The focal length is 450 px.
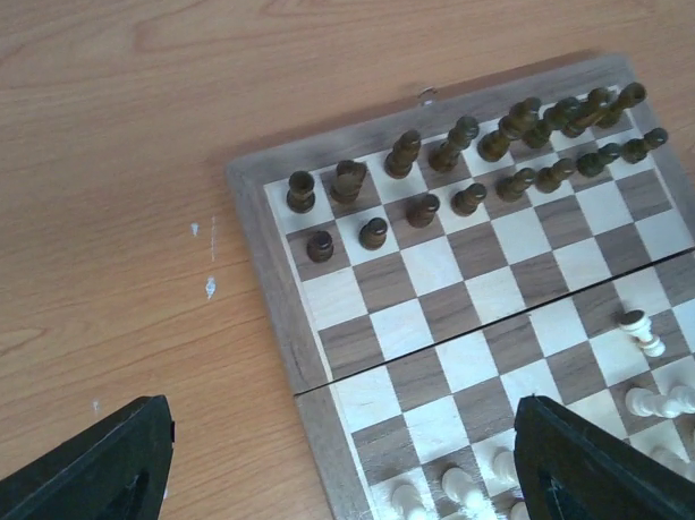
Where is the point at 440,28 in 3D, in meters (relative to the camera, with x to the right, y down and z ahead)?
(0.068, -0.170, 0.327)

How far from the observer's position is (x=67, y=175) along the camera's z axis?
0.276m

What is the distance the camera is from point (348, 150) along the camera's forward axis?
0.899 ft

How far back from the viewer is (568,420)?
77 mm

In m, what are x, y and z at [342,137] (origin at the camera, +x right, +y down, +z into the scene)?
(-0.003, -0.076, 0.275)

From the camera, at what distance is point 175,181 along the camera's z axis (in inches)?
11.14

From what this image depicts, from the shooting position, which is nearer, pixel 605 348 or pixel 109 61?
pixel 605 348

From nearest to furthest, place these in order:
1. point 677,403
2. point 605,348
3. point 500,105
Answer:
point 677,403 → point 605,348 → point 500,105

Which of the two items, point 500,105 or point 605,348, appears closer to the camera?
point 605,348

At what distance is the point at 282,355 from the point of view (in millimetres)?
245

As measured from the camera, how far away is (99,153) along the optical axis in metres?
0.281

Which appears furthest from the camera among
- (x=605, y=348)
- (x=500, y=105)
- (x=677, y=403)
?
(x=500, y=105)

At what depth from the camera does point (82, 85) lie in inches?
11.34

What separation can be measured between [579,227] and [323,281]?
6.53 inches

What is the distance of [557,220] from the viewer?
280mm

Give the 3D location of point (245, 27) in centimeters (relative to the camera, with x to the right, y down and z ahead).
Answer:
(-7.2, -16.3, 30.9)

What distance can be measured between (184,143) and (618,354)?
0.993ft

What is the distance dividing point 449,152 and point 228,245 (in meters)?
0.146

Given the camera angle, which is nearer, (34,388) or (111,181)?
(34,388)

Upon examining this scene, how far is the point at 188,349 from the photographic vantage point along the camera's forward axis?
0.264 metres

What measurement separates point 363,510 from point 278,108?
252mm

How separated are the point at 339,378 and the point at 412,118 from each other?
0.548 feet

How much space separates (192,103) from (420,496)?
0.909ft
